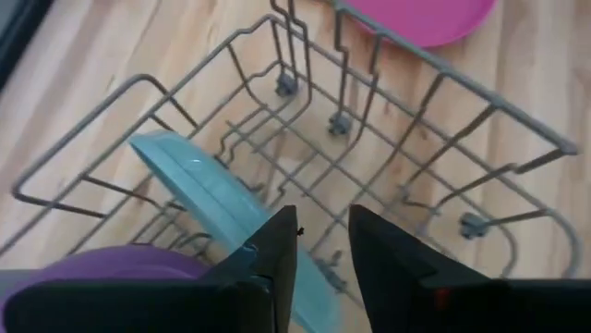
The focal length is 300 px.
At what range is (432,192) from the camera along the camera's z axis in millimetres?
320

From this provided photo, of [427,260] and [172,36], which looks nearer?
[427,260]

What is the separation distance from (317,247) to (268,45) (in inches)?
9.98

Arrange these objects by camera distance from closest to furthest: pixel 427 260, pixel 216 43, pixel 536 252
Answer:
1. pixel 427 260
2. pixel 536 252
3. pixel 216 43

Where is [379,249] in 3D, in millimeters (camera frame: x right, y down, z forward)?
(22, 21, 80)

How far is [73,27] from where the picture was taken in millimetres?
399

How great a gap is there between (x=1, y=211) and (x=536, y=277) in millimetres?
572

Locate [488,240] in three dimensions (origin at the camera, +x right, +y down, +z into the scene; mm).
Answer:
(195, 72, 305)

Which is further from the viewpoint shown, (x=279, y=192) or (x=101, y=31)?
(x=101, y=31)

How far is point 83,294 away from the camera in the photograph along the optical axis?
0.116 feet

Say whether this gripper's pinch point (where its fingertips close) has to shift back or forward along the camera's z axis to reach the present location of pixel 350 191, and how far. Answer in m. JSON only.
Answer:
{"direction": "forward", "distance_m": 0.213}

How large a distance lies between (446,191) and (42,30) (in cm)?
55.1

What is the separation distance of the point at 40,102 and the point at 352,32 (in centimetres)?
40.2

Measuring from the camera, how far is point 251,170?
33.2 cm

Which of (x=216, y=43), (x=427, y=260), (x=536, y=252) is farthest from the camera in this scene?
(x=216, y=43)

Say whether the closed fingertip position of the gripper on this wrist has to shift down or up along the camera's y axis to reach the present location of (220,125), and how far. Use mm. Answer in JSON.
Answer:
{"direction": "up", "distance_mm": 71}

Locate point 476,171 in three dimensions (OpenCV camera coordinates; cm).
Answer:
(19.5, 0.2, 32.5)

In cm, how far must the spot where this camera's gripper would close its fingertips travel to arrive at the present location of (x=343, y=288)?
21.3

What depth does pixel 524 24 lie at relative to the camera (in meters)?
0.379

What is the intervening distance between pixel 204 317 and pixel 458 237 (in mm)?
326

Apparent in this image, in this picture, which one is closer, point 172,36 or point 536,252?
point 536,252

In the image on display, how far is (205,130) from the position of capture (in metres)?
0.348

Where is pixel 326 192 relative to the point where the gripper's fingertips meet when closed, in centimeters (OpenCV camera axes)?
(2.0, 0.6, 21.4)

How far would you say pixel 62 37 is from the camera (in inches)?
15.55

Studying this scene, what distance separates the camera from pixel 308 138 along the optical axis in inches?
13.46

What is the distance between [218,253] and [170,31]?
0.961 feet

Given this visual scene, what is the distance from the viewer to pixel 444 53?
36.9cm
